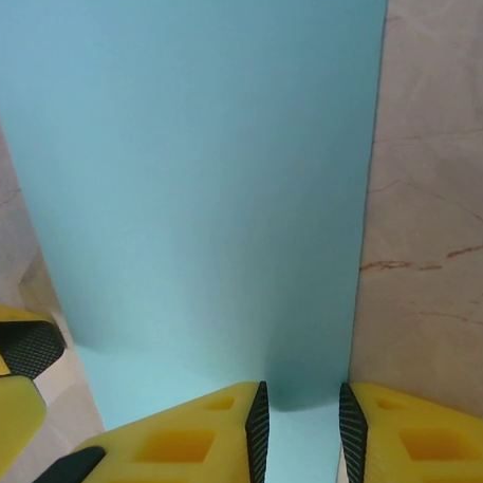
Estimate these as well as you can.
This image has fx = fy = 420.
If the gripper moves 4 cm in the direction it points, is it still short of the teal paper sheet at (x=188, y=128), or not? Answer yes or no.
no
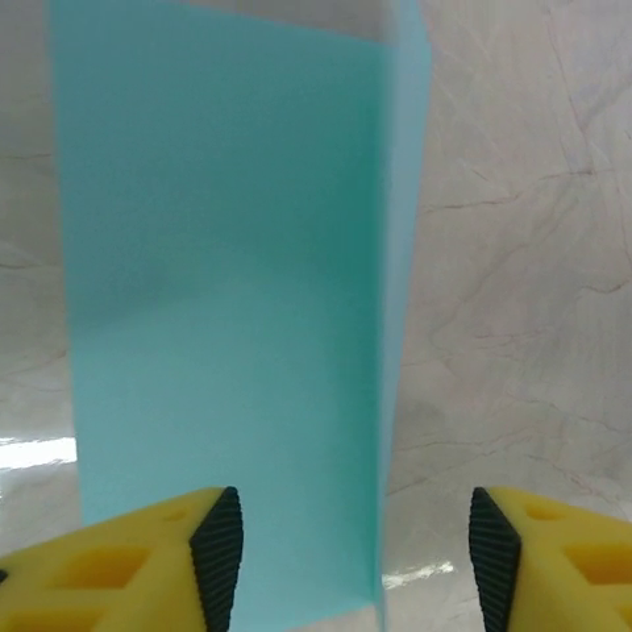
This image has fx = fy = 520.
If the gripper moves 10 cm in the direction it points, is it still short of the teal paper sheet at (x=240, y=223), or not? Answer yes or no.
no
